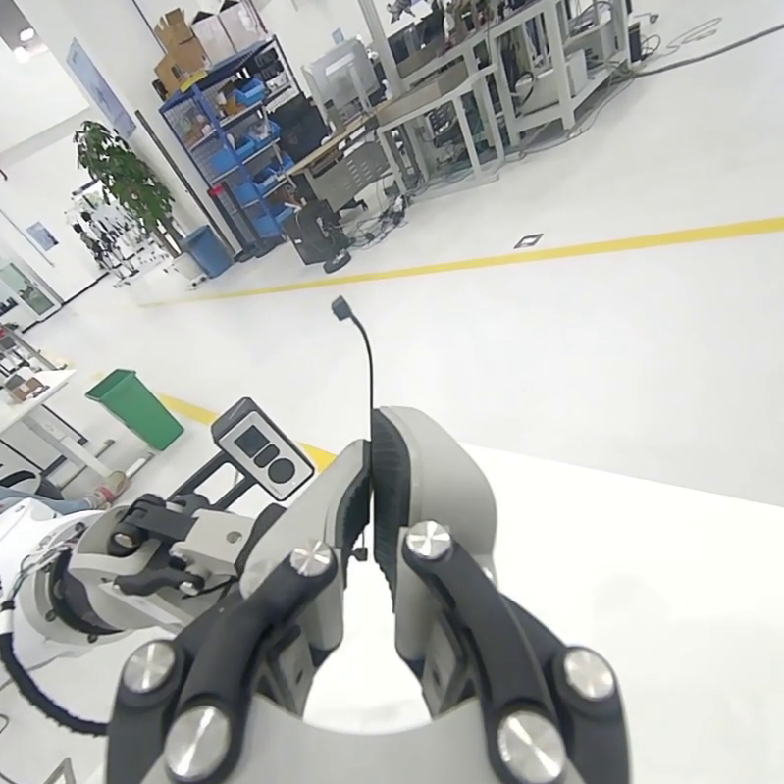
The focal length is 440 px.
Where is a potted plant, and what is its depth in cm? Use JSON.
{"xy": [106, 157], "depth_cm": 440.3}
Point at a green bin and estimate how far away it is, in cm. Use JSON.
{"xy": [119, 392], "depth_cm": 234.7}
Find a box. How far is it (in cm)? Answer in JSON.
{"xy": [171, 27], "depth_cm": 384.0}
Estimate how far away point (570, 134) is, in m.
3.09
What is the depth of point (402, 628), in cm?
9.3
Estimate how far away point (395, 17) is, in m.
3.15
